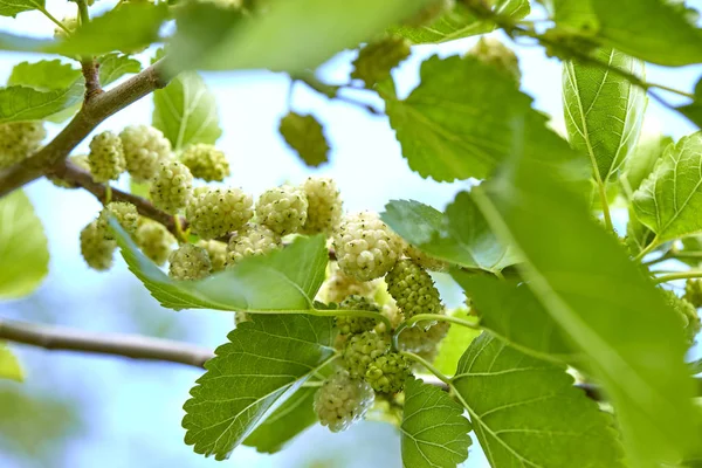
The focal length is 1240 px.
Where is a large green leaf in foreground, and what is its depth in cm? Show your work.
Location: (599, 308)
Endpoints: (510, 165), (690, 451)
Span in the image = √((690 - 510)² + (451 - 165)²) = 338 px
True span ≈ 6.7 cm
Depth = focal length · true span / span in the image = 1240 · 6.7 / 338 = 24.6 cm
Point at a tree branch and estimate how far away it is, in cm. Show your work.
Location: (117, 194)
Endpoints: (54, 166), (186, 228)
Span in the image = √((186 - 54)² + (228 - 166)²) = 146 px
True span ≈ 4.7 cm
Depth = focal length · true span / span in the image = 1240 · 4.7 / 146 = 39.9 cm
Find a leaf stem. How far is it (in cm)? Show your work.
Location: (427, 366)
Endpoints: (400, 351), (451, 385)
Span in the image = √((451 - 400)² + (385 - 351)²) = 61 px
True span ≈ 1.7 cm
Depth = focal length · true span / span in the image = 1240 · 1.7 / 61 = 34.6 cm
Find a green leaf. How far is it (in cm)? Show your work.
Location: (239, 281)
Endpoints: (129, 267), (323, 279)
Span in the image = √((323 - 129)² + (279 - 267)²) = 194 px
True span ≈ 4.8 cm
Depth = focal length · true span / span in the image = 1240 · 4.8 / 194 = 30.7 cm
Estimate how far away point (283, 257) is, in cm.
30.1
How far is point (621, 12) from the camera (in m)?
0.272
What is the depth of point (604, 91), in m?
0.368
